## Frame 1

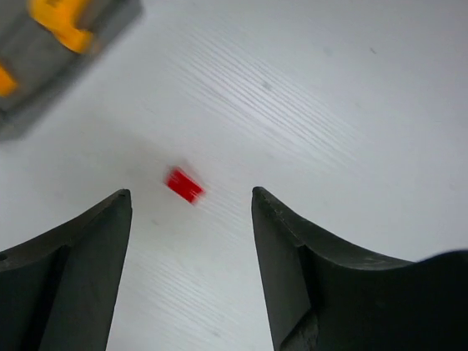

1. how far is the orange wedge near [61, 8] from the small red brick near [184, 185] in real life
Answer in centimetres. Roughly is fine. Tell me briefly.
Close to 17 centimeters.
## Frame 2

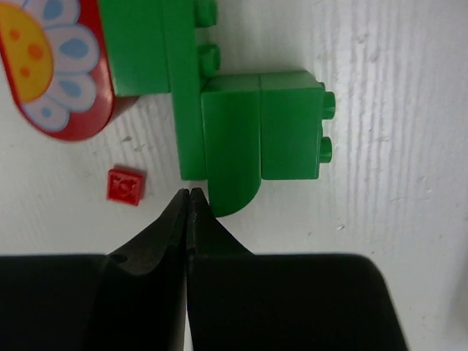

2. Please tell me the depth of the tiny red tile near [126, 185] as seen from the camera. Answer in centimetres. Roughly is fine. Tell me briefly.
16 centimeters or so.
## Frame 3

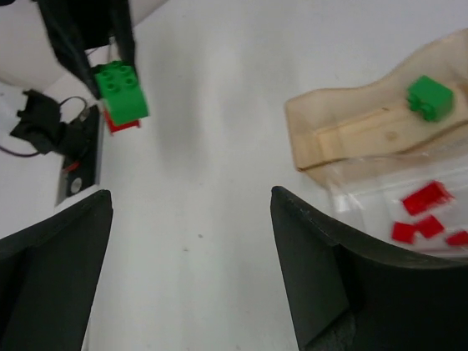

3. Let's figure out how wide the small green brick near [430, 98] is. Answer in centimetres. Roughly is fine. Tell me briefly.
Just about 4 centimeters.
